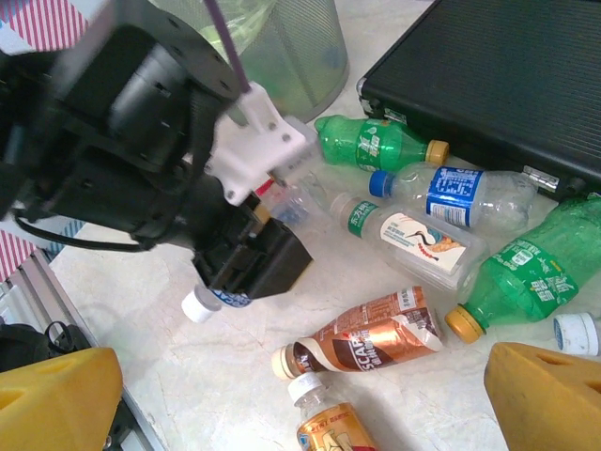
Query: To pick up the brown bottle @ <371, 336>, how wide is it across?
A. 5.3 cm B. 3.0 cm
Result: A
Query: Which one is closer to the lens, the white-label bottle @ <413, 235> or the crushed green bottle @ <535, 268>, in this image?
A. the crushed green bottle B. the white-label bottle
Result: A
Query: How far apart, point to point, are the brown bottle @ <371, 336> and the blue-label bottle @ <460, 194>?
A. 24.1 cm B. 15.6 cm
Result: B
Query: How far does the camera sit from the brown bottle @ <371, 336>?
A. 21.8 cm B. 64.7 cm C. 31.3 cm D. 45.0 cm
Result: C
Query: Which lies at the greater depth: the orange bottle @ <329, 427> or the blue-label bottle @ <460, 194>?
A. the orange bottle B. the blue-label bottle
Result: B
